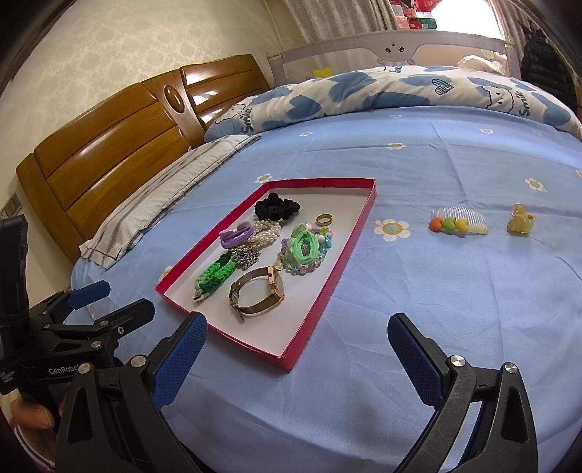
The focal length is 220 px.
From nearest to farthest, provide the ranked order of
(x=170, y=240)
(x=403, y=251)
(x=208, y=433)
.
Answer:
(x=208, y=433)
(x=403, y=251)
(x=170, y=240)

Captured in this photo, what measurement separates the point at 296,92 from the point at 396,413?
3.555 feet

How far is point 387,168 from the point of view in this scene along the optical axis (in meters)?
0.38

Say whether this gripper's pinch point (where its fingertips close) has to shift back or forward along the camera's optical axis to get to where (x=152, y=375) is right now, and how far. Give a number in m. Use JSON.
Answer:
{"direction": "back", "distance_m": 0.071}

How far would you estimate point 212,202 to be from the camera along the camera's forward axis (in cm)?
49.0

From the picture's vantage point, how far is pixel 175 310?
0.818 ft

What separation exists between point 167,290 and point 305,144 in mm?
526

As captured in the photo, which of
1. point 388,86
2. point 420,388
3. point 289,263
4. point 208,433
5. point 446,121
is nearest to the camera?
point 420,388

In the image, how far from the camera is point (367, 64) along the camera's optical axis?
115.4 cm

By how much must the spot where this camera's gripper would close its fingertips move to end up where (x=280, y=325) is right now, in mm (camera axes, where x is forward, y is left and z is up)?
(71, 15, -33)

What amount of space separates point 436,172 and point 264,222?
1.012 ft

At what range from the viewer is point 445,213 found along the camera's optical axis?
0.802 feet

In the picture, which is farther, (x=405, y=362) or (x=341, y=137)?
(x=341, y=137)

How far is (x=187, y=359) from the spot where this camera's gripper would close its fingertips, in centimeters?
6.8

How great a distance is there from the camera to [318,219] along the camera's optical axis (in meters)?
0.32

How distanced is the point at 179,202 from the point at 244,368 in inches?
21.97

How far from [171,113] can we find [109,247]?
817 millimetres

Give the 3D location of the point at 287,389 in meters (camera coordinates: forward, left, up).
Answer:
(0.149, 0.006, -0.107)

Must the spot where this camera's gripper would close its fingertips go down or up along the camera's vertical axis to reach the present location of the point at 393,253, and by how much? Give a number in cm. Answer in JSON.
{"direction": "up", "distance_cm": 3.4}

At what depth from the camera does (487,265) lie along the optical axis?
6.69 inches

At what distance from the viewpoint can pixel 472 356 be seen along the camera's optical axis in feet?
0.39

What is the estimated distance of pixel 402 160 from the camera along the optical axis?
381 mm

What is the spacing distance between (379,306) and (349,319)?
29 mm

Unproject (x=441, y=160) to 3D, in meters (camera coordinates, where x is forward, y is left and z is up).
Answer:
(0.342, -0.283, 0.174)

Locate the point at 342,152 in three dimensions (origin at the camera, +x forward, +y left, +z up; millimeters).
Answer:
(483, -110, 230)

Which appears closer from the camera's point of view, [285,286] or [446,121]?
[285,286]
